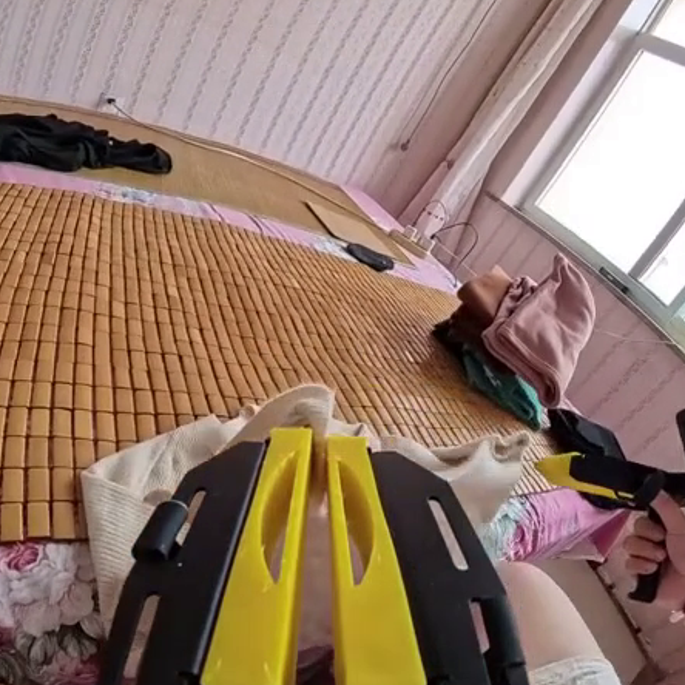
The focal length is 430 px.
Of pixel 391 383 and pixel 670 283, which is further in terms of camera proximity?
pixel 670 283

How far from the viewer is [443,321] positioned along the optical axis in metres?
1.293

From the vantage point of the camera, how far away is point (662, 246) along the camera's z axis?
1.905m

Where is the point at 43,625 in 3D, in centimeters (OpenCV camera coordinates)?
(-26.8, 23.8, 27.2)

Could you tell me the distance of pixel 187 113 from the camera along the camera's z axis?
1976 millimetres

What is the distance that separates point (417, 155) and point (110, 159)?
1.960 m

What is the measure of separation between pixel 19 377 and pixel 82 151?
926mm

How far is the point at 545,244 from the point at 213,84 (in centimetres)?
189.5

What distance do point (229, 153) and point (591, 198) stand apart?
6.505 feet

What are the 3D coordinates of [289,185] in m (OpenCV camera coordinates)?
(-0.235, -0.715, 1.925)

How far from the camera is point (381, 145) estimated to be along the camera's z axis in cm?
252.9

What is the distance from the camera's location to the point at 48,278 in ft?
2.103

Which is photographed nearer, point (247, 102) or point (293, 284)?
point (293, 284)

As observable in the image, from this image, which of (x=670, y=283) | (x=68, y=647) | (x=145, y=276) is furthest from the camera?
(x=670, y=283)

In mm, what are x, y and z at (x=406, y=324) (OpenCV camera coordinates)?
(179, -52, 1223)

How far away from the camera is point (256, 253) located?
3.680 ft

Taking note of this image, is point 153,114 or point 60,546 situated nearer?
point 60,546

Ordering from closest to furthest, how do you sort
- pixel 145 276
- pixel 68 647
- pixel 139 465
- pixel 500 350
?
pixel 68 647 → pixel 139 465 → pixel 145 276 → pixel 500 350

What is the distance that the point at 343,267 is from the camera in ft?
4.443

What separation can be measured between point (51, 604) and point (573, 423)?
1229 mm

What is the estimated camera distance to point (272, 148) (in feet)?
7.495

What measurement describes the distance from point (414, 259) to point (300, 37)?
1.303 m

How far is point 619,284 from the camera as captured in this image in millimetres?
2003
